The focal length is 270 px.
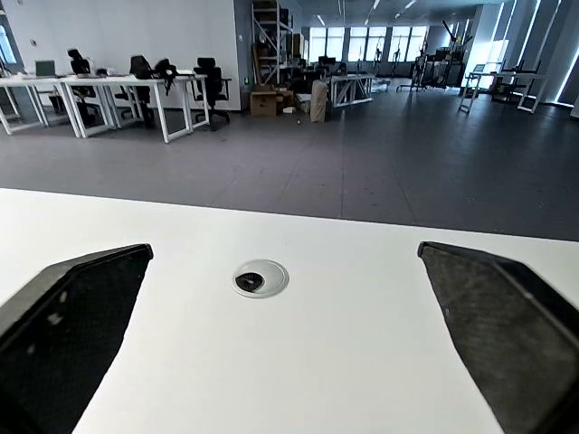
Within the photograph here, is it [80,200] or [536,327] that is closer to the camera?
[536,327]

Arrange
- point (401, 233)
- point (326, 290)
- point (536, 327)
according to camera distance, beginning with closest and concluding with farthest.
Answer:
point (536, 327)
point (326, 290)
point (401, 233)

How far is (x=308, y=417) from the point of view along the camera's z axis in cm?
17.4

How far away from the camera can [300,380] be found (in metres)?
0.195

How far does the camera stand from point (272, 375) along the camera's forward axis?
0.197 metres

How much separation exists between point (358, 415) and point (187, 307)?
6.35 inches

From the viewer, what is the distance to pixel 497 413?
0.062 m

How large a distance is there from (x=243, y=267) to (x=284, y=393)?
0.138 metres

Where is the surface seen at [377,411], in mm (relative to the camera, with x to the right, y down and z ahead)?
(58, 115, 178)

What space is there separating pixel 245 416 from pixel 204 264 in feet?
0.532

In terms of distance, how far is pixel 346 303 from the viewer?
255 mm

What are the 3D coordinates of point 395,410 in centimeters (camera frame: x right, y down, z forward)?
(7.0, 11.5, 17.9)

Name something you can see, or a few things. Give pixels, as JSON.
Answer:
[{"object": "round cable port", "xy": [260, 278]}]

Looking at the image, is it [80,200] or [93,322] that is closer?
[93,322]

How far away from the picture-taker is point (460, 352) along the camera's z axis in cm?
7.6

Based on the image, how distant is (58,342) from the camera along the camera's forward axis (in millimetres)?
59

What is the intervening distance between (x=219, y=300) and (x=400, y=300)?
0.170 meters

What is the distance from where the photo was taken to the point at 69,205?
40.9 centimetres
